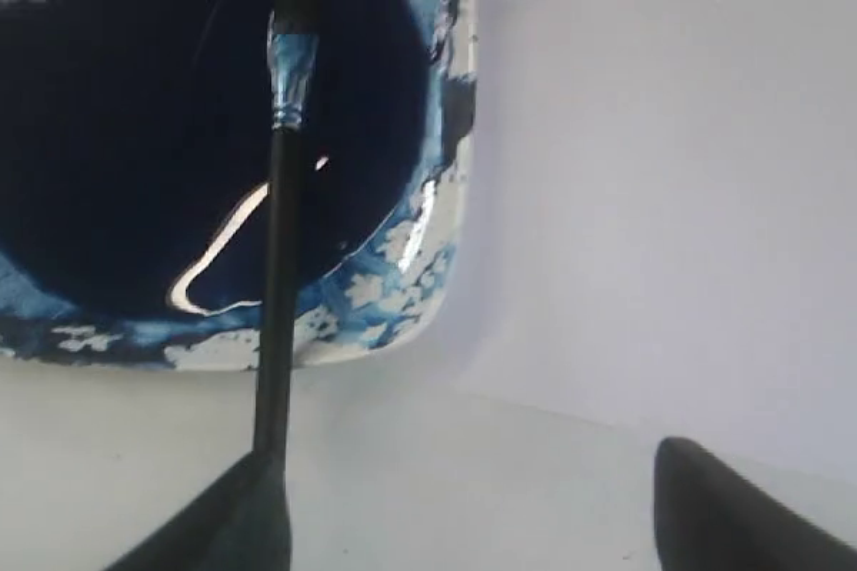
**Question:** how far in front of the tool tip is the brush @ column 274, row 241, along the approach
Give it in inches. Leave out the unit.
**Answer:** 6.5

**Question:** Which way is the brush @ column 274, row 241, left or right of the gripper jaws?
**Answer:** left

